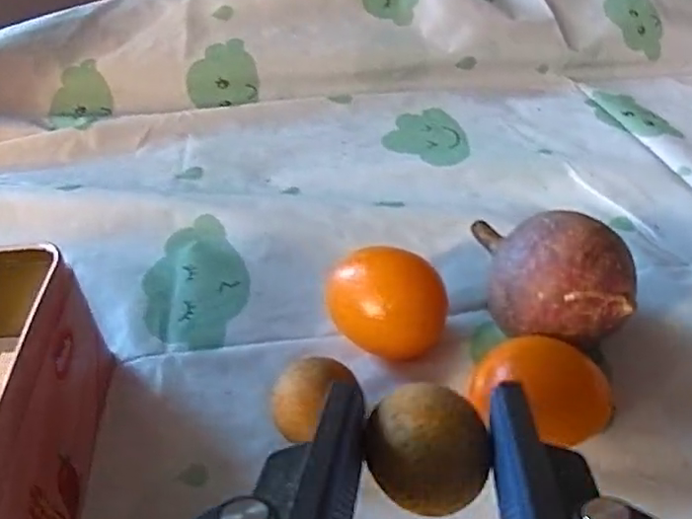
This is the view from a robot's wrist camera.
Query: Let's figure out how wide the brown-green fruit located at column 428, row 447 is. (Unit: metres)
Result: About 0.026 m.
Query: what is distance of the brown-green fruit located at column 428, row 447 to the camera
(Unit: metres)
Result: About 0.105 m.
